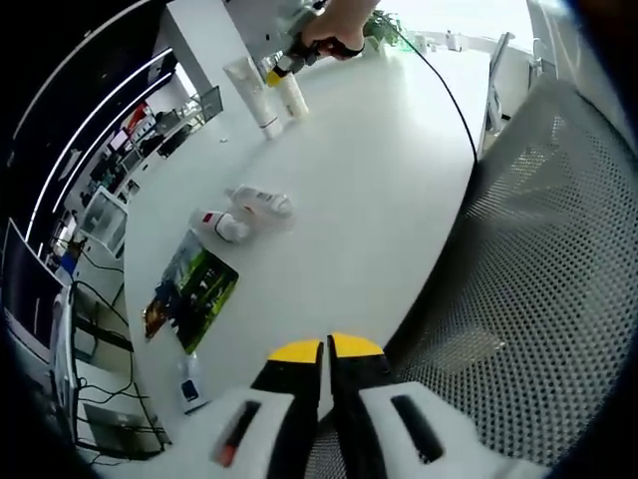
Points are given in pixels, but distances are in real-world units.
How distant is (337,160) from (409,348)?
0.241m

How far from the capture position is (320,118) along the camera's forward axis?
1.241 feet

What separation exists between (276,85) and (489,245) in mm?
431

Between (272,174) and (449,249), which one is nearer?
(449,249)

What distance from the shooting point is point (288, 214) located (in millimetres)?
232

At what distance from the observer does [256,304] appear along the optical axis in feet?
0.617

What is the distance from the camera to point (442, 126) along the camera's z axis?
0.258 meters

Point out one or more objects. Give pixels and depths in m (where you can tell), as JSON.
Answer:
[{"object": "tube", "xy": [252, 95], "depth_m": 0.304}, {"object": "mesh chair", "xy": [539, 270]}, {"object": "white table", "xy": [379, 171], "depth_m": 0.238}]

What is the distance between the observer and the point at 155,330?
0.209m

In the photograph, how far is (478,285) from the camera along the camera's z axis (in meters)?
0.132

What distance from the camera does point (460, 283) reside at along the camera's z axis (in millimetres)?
143

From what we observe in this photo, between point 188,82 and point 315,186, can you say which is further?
point 188,82

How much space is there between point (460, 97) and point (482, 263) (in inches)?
16.11

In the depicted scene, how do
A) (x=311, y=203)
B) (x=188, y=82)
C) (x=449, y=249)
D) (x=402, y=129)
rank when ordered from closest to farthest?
(x=449, y=249) < (x=311, y=203) < (x=402, y=129) < (x=188, y=82)

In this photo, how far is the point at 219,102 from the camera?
156.3cm

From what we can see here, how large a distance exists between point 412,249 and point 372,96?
0.399m

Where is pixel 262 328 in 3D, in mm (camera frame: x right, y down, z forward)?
(-54, 80, 173)

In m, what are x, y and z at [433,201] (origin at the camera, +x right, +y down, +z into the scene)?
(0.112, -0.040, 0.191)
